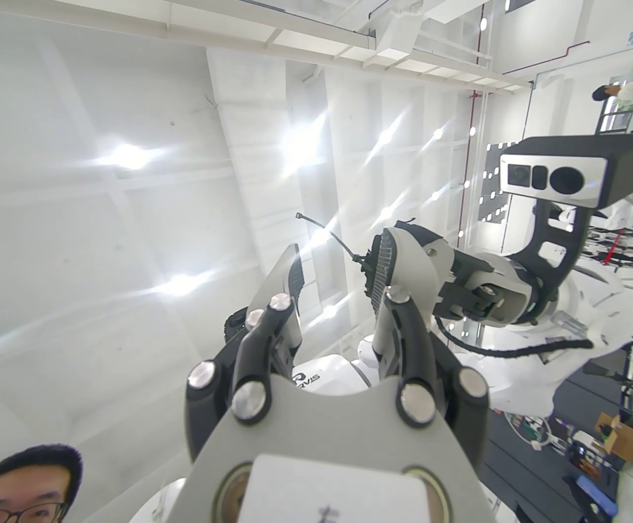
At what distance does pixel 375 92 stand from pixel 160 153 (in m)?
2.87

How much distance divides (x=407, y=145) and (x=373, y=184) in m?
1.03

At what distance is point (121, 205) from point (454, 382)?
2.63 meters

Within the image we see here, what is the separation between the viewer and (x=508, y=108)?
4.63 meters

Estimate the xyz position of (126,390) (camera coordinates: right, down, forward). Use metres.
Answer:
(-2.118, 1.475, 2.237)

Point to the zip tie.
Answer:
(329, 235)

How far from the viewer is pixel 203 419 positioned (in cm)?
6.7

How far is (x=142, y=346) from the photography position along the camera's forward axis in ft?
7.43

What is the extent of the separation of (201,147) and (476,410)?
2717 mm

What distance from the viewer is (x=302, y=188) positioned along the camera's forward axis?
297.6 cm

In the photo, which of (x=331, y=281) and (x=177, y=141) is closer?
(x=177, y=141)

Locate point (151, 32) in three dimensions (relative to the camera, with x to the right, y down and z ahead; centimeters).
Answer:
(-131.5, -151.4, 156.9)

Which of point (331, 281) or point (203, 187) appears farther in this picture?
point (331, 281)

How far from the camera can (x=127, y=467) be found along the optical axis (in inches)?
95.19

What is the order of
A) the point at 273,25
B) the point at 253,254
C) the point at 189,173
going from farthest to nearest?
the point at 253,254, the point at 189,173, the point at 273,25

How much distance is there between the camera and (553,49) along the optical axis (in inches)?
147.14

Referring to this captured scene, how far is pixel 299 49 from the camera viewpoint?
200.3cm

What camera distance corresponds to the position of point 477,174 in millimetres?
5372
